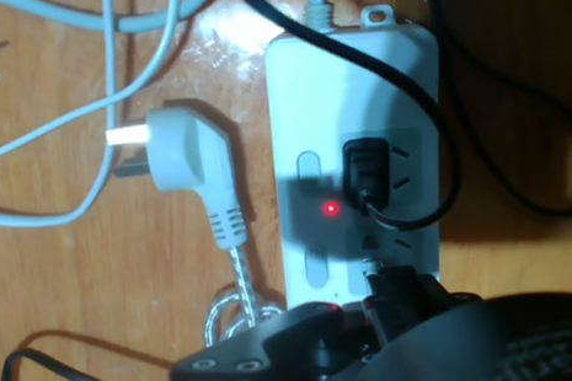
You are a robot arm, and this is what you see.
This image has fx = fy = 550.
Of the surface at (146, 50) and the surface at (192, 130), the surface at (192, 130) is higher.
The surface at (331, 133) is 3.1cm above the table.
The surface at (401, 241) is 3.1cm above the table.
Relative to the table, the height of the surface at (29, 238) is 0.0cm.
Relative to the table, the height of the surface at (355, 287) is 3.1cm.
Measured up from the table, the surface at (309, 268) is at 3.2cm.
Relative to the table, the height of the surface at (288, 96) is 3.1cm.
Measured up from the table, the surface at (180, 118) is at 2.6cm.
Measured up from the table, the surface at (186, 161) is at 3.3cm.
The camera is 25.5cm above the table.
